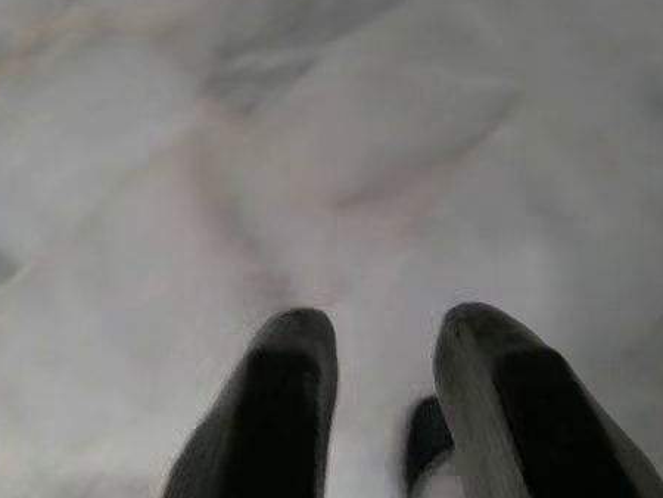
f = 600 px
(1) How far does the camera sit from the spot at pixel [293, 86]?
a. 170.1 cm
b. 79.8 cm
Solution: b.
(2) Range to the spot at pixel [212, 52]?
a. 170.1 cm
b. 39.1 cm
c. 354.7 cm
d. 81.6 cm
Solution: d.
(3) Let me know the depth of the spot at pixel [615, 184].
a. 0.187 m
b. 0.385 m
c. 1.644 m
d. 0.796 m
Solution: d.
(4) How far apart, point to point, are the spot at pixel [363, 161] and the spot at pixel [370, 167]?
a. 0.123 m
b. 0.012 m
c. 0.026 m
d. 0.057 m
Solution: b.
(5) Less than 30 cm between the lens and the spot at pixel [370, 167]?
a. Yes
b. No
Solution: b.
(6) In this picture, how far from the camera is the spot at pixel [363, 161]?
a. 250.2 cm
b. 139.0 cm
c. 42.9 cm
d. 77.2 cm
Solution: d.
